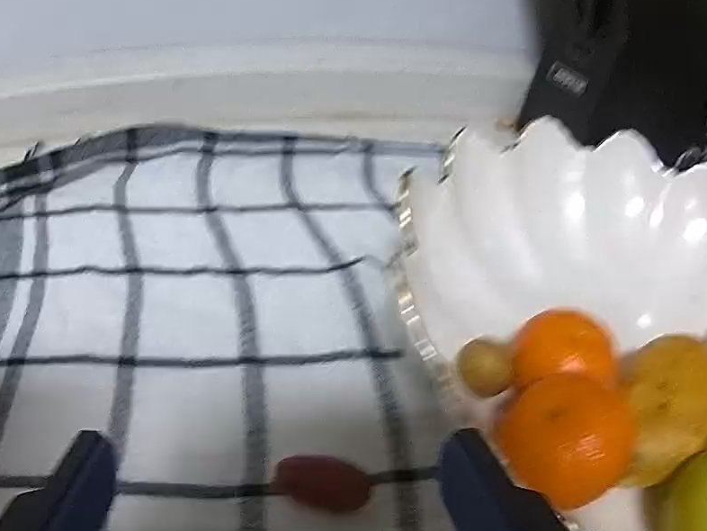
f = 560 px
Would the left-right distance between the small red fruit seen at x=322, y=482 and the black knife block seen at x=619, y=29 start shrinking if the small red fruit seen at x=322, y=482 rolled toward the left of the picture?
[a] yes [b] no
=> b
If the photo is revealed on screen with an upward wipe, which of the black knife block seen at x=619, y=29 or the small red fruit seen at x=322, y=482 shows up first?
[a] the small red fruit [b] the black knife block
=> a
Turn this photo 90° to the right: does the small red fruit seen at x=322, y=482 end up below or above the black knife block seen at x=619, y=29?
[a] above [b] below
=> a
